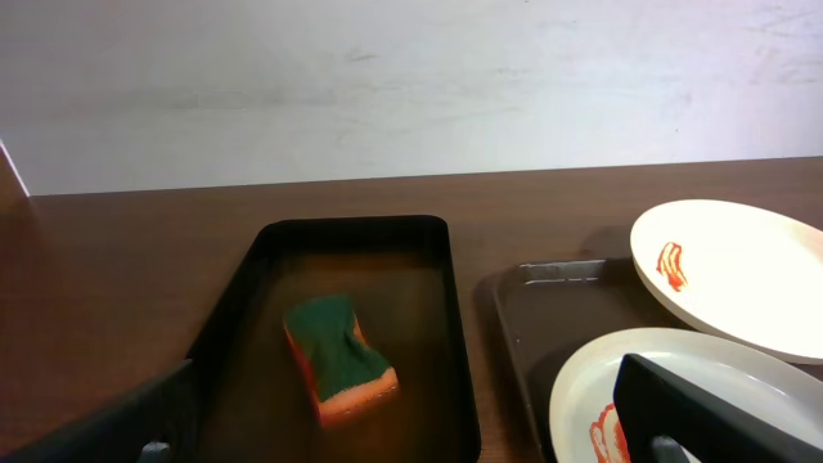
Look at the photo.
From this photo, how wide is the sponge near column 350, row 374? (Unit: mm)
about 48 millimetres
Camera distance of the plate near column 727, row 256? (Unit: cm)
about 39 centimetres
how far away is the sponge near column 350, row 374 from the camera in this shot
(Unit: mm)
about 280 millimetres
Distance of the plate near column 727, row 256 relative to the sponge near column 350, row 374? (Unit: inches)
about 14 inches
